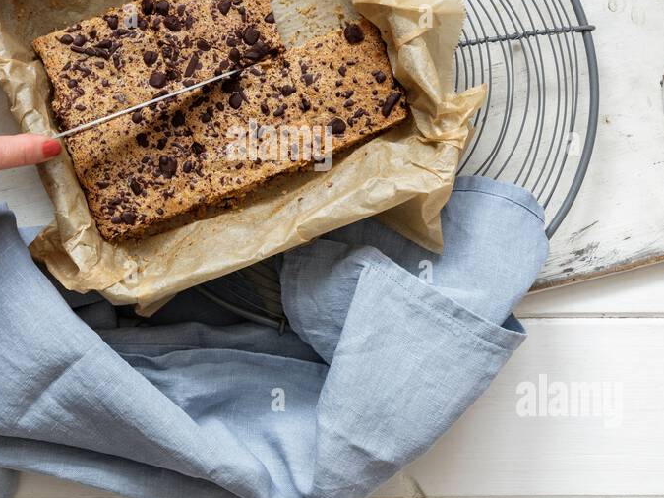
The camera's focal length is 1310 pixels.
[INFO] camera-to-white wooden cutting board distance: 816 mm
[INFO] the blue linen napkin range from camera: 794 mm
